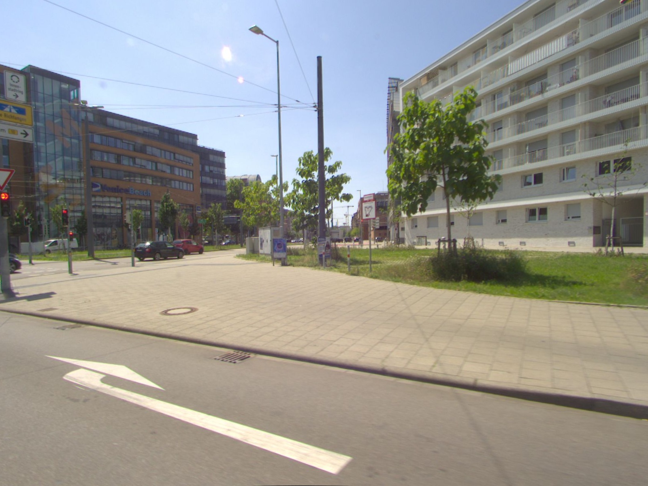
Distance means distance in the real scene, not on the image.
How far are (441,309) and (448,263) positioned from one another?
165 inches

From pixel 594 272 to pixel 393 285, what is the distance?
7.39 m

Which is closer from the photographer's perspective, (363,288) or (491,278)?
(363,288)

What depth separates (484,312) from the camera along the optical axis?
7566 mm

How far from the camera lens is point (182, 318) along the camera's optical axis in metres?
7.49

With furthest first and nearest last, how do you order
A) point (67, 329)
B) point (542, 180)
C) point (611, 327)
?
point (542, 180) → point (67, 329) → point (611, 327)

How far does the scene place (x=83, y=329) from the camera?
6.97 m

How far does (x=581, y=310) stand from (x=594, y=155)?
97.8 ft

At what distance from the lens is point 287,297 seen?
940 cm

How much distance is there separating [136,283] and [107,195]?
7508 cm

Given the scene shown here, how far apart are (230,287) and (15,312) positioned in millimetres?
5112

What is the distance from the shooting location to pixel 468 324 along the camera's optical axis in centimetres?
662

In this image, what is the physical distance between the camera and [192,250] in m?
39.0

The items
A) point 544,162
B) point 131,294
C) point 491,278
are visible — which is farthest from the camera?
point 544,162

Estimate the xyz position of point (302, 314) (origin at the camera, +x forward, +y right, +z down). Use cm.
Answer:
(761, -42, 133)

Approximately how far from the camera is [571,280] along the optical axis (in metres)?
11.8

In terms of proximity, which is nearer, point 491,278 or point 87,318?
point 87,318

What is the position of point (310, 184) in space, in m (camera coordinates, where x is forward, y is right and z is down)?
(20.67, -0.76, -2.92)

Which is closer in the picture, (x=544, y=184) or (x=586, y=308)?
(x=586, y=308)

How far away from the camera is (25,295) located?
11144 millimetres

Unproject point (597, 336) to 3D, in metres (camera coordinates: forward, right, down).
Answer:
(5.91, 3.91, 1.28)

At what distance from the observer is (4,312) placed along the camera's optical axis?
28.6ft

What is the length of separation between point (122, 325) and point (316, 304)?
383 cm
